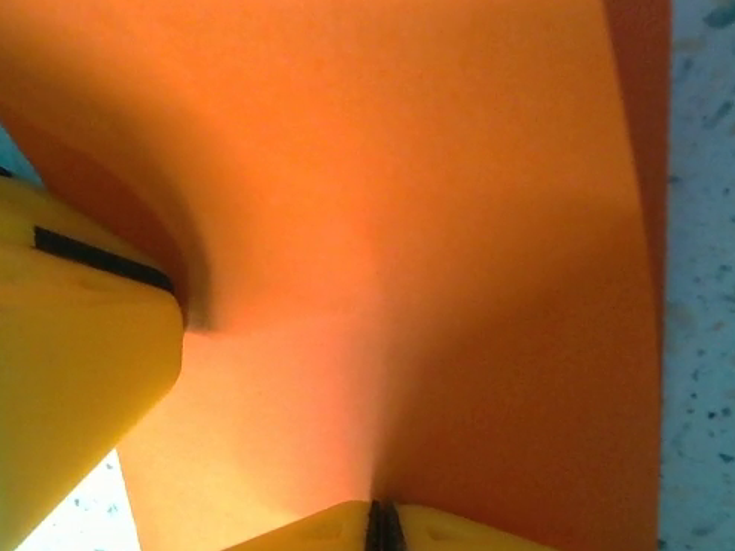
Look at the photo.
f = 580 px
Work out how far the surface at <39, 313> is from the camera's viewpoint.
2.4 inches.
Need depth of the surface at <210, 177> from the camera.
3.4 inches.
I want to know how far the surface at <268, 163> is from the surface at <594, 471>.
2.3 inches.
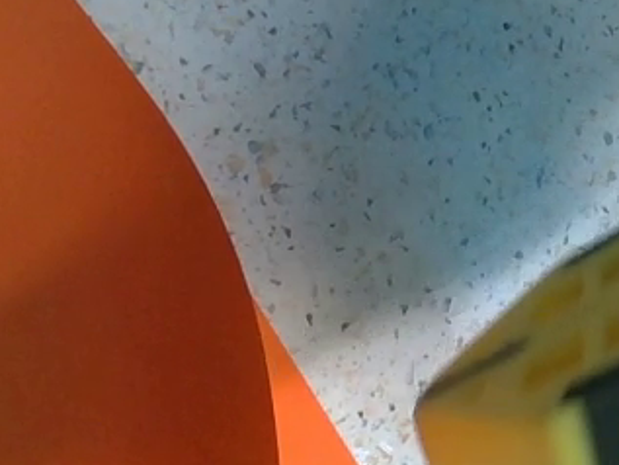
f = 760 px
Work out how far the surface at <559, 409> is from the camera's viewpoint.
3.8 inches.
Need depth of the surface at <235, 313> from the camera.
6.0 inches.
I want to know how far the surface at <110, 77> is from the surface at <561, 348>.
3.6 inches.
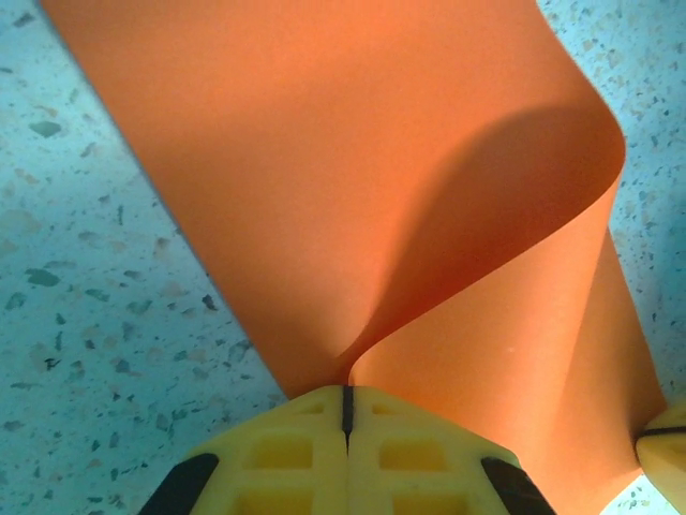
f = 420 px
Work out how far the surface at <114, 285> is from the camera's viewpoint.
3.1 inches.
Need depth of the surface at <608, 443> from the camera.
4.9 inches.
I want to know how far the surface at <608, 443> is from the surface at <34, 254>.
6.1 inches.
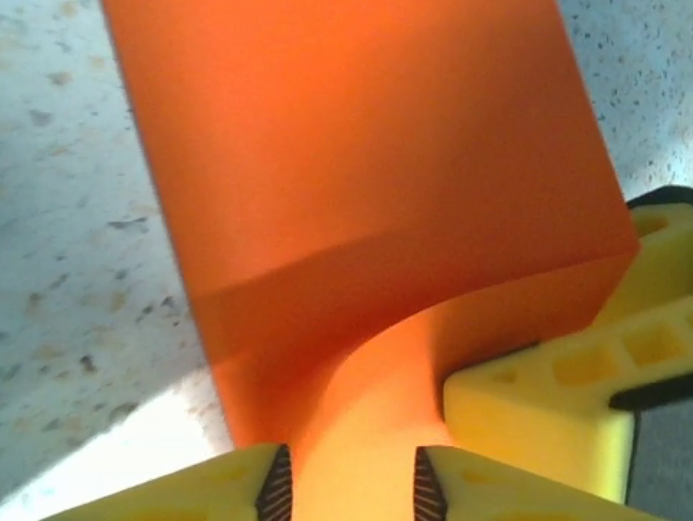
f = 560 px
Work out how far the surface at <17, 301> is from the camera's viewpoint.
3.7 inches.
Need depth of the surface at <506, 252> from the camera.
4.9 inches.
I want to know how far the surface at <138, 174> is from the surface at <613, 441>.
3.6 inches.
